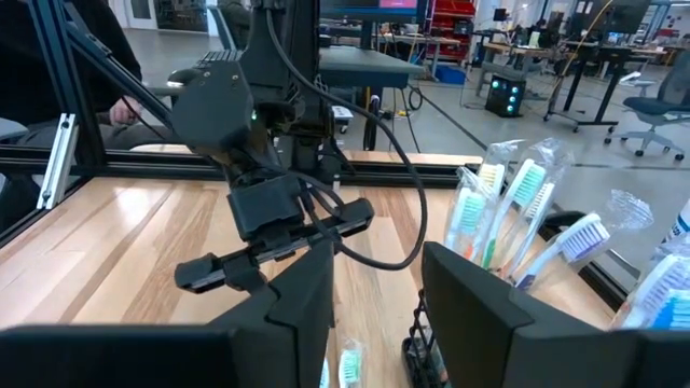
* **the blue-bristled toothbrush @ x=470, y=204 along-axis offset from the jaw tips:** 9.7 centimetres.
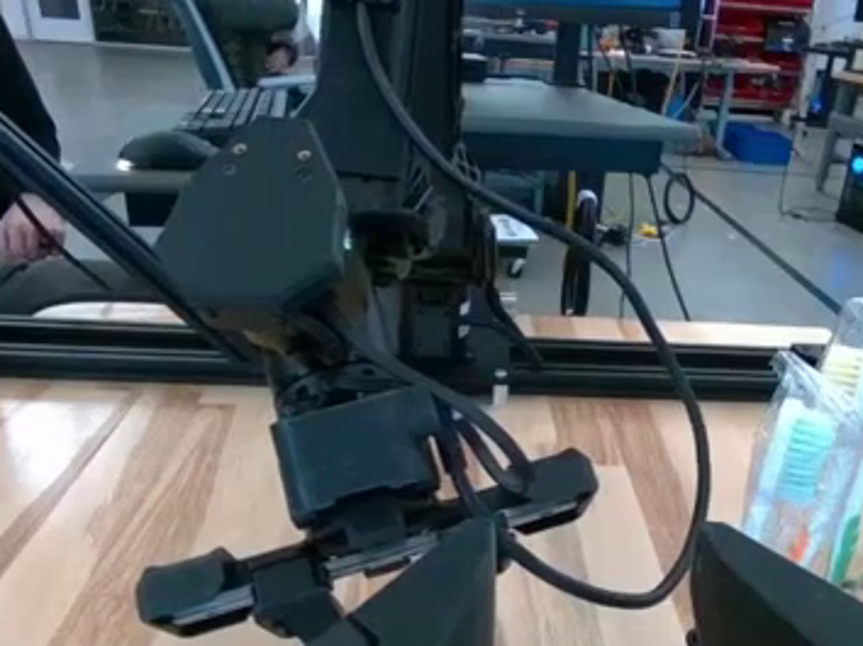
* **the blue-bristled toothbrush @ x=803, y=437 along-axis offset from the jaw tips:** 9.7 centimetres.
